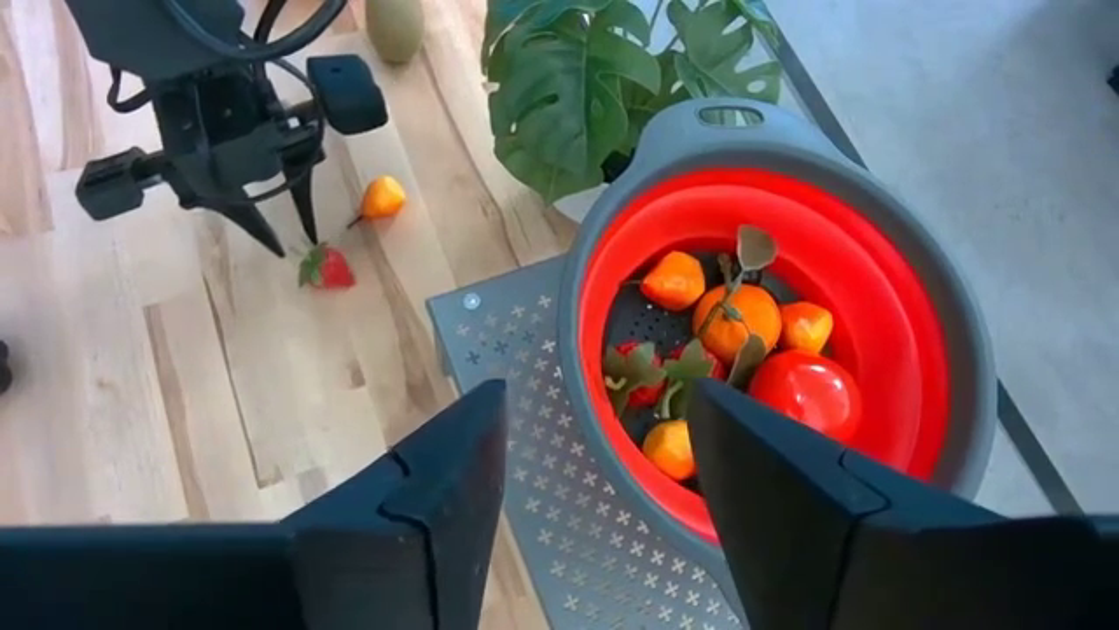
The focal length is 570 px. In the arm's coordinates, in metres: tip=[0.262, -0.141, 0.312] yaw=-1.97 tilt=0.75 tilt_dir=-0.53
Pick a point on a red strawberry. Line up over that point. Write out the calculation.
Red strawberry: pixel (326, 268)
Where the gripper would land: (530, 489)
Offset right in the image ≈ -0.151 m
Offset up in the image ≈ 0.167 m
Image right, in the arm's axes = (cos(yaw), sin(yaw)) = (cos(-1.97), sin(-1.97)) = (-0.389, -0.921)
Image up, in the arm's axes = (-sin(yaw), cos(yaw)) = (0.921, -0.389)
Move = offset right × image right + offset up × image up = -0.151 × (-0.389, -0.921) + 0.167 × (0.921, -0.389) = (0.213, 0.074) m
Goal = tip + move = (0.262, -0.141) + (0.213, 0.074) = (0.475, -0.067) m
Length of the move = √(0.213² + 0.074²) = 0.225 m
Lined up before the move (within 0.02 m)? 0.225 ≥ 0.02, so no
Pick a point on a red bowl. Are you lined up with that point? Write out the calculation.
Red bowl: pixel (910, 333)
Where the gripper would land: (530, 489)
Offset right in the image ≈ 0.185 m
Offset up in the image ≈ 0.073 m
Image right, in the arm's axes = (cos(yaw), sin(yaw)) = (cos(-1.97), sin(-1.97)) = (-0.389, -0.921)
Image up, in the arm's axes = (-sin(yaw), cos(yaw)) = (0.921, -0.389)
Move = offset right × image right + offset up × image up = 0.185 × (-0.389, -0.921) + 0.073 × (0.921, -0.389) = (-0.005, -0.199) m
Goal = tip + move = (0.262, -0.141) + (-0.005, -0.199) = (0.257, -0.340) m
Length of the move = √((-0.005)² + (-0.199)²) = 0.199 m
Lined up (within 0.02 m)? 0.199 ≥ 0.02, so no
